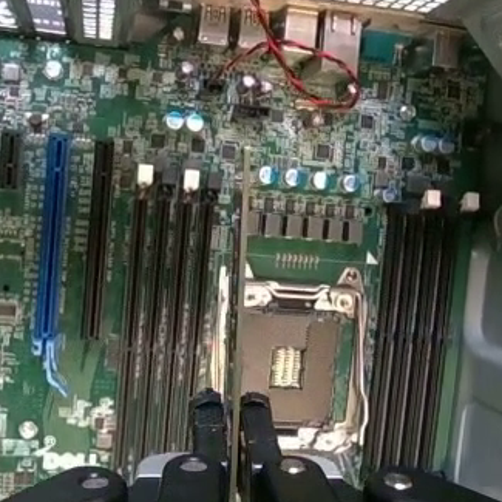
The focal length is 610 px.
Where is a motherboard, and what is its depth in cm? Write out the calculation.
Pixel: (30, 224)
Opposite edges: (132, 48), (132, 471)
Span in the image = 471 - 48 = 423 px
Physical span ≈ 19.6 cm
Distance from the camera = focal length * physical span / span in the image = 610 * 19.6 / 423 = 28.3 cm
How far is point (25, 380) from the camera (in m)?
0.28
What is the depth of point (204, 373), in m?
0.29
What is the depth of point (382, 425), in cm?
30.3
